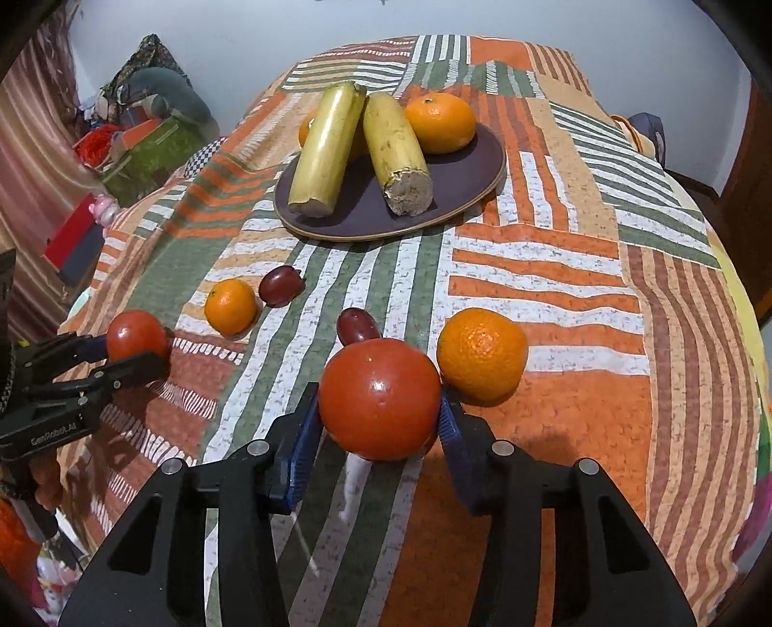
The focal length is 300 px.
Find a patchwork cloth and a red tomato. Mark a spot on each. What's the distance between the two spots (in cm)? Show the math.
Patchwork cloth: pixel (395, 525), depth ~ 8.8 cm
Red tomato: pixel (379, 390), depth ~ 9.2 cm
Offset across the image ~ 5.2 cm
Depth offset = 9.2 - 8.8 = 0.4 cm
Straight-line distance = sqrt(offset across the image**2 + depth offset**2) = sqrt(5.2**2 + 0.4**2) = 5.2 cm
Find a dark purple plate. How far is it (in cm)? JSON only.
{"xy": [464, 175], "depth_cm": 19.3}
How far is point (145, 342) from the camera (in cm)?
15.2
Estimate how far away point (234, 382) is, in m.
0.147
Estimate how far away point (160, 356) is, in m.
0.163
